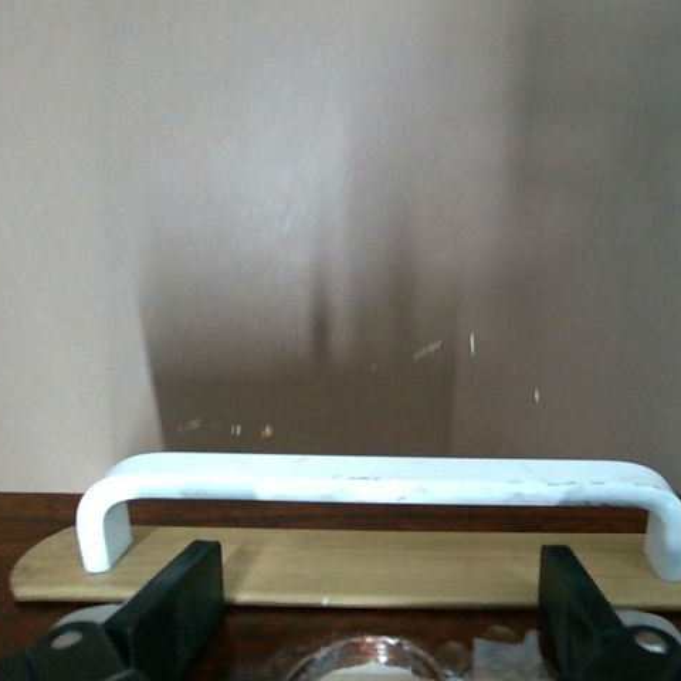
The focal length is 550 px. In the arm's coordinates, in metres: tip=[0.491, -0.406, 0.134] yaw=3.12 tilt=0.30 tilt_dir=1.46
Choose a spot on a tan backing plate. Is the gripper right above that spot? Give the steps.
Tan backing plate: pixel (383, 565)
Where the gripper would land: (402, 362)
Gap right in the picture ≈ -0.001 m
Gap up in the picture ≈ -0.013 m
Picture right, in the arm's axes = (cos(yaw), sin(yaw)) = (cos(3.12), sin(3.12)) = (-1.000, 0.022)
Picture up, in the arm's axes = (-sin(yaw), cos(yaw)) = (-0.022, -1.000)
Move = gap right × picture right + gap up × picture up = -0.001 × (-1.000, 0.022) + (-0.013) × (-0.022, -1.000) = (0.001, 0.013) m
New position = tip + move = (0.491, -0.406) + (0.001, 0.013) = (0.492, -0.393) m
Distance to move = √(0.001² + 0.013²) = 0.013 m
Lined up (within 0.02 m)? 0.013 < 0.02, so yes
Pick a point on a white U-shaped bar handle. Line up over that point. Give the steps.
White U-shaped bar handle: pixel (383, 481)
Where the gripper would land: (402, 362)
Gap right in the picture ≈ 0.001 m
Gap up in the picture ≈ 0.024 m (measured in the arm's xy plane; from this camera angle, the point appears below the landing spot)
Picture right, in the arm's axes = (cos(yaw), sin(yaw)) = (cos(3.12), sin(3.12)) = (-1.000, 0.022)
Picture up, in the arm's axes = (-sin(yaw), cos(yaw)) = (-0.022, -1.000)
Move = gap right × picture right + gap up × picture up = 0.001 × (-1.000, 0.022) + 0.024 × (-0.022, -1.000) = (-0.002, -0.024) m
New position = tip + move = (0.491, -0.406) + (-0.002, -0.024) = (0.489, -0.430) m
Distance to move = √((-0.002)² + (-0.024)²) = 0.024 m
Already lined up (within 0.02 m)? 0.024 ≥ 0.02, so no
